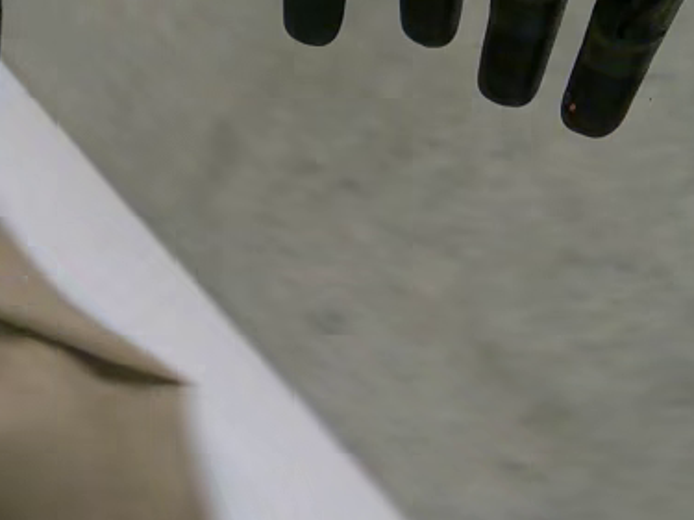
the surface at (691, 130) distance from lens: 23.0 inches
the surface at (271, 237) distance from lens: 26.1 inches
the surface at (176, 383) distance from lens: 20.9 inches
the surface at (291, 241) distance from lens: 26.0 inches
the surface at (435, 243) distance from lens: 24.9 inches
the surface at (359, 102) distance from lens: 25.1 inches
